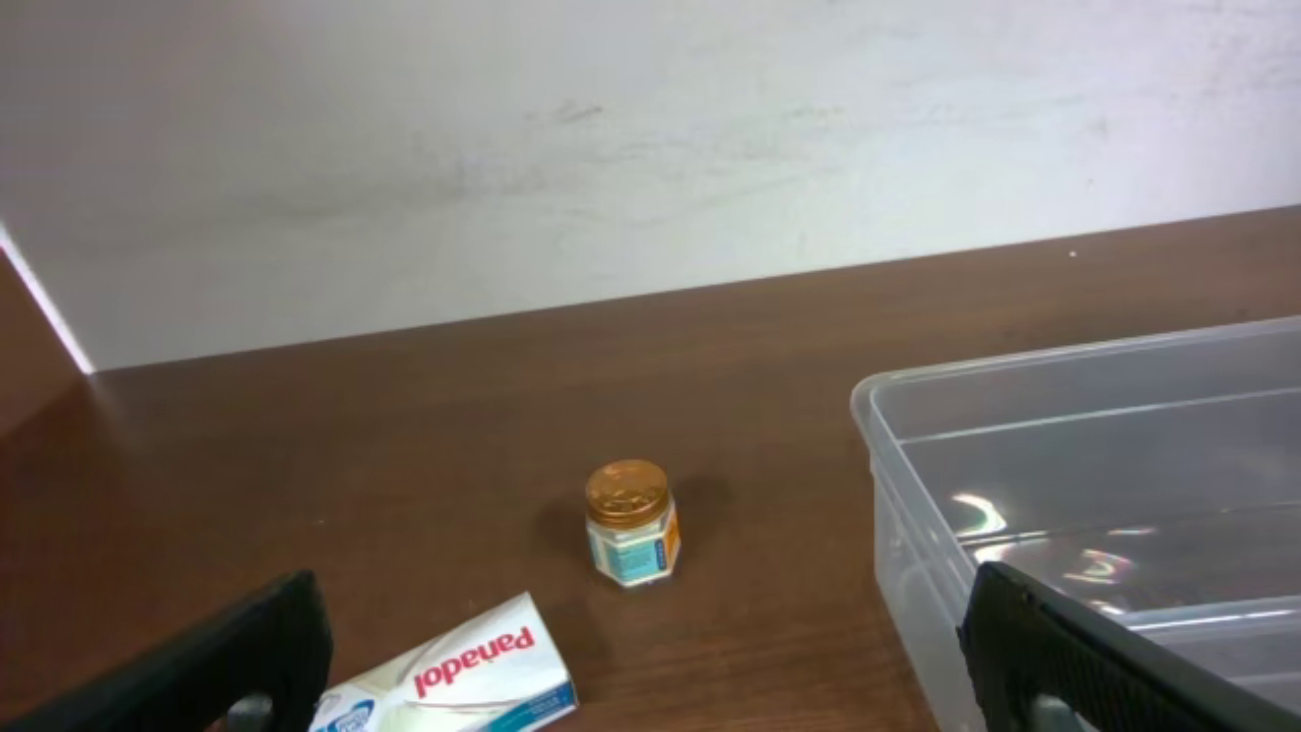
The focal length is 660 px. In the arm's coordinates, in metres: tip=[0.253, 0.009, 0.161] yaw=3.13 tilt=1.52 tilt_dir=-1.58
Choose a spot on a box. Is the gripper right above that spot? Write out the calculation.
Box: pixel (480, 680)
Spot straight below the gripper: below the picture
Offset right in the picture ≈ -0.086 m
Offset up in the picture ≈ 0.100 m
Picture right, in the arm's axes = (cos(yaw), sin(yaw)) = (cos(3.13), sin(3.13)) = (-1.000, 0.012)
Picture up, in the arm's axes = (-sin(yaw), cos(yaw)) = (-0.012, -1.000)
Move = offset right · picture right + offset up · picture up = -0.086 · (-1.000, 0.012) + 0.100 · (-0.012, -1.000) = (0.085, -0.101) m
New position = tip + move = (0.253, 0.009) + (0.085, -0.101) = (0.338, -0.092) m
Distance to move = √(0.085² + (-0.101)²) = 0.132 m
Lined up (within 0.02 m)? 0.132 ≥ 0.02, so no
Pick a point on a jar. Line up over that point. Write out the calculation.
Jar: pixel (635, 539)
Spot straight below the gripper: below the picture
Offset right in the picture ≈ -0.025 m
Offset up in the picture ≈ 0.164 m
Picture right, in the arm's axes = (cos(yaw), sin(yaw)) = (cos(3.13), sin(3.13)) = (-1.000, 0.012)
Picture up, in the arm's axes = (-sin(yaw), cos(yaw)) = (-0.012, -1.000)
Move = offset right · picture right + offset up · picture up = -0.025 · (-1.000, 0.012) + 0.164 · (-0.012, -1.000) = (0.023, -0.164) m
New position = tip + move = (0.253, 0.009) + (0.023, -0.164) = (0.276, -0.155) m
Distance to move = √(0.023² + (-0.164)²) = 0.166 m
Lined up before moving (within 0.02 m)? 0.166 ≥ 0.02, so no
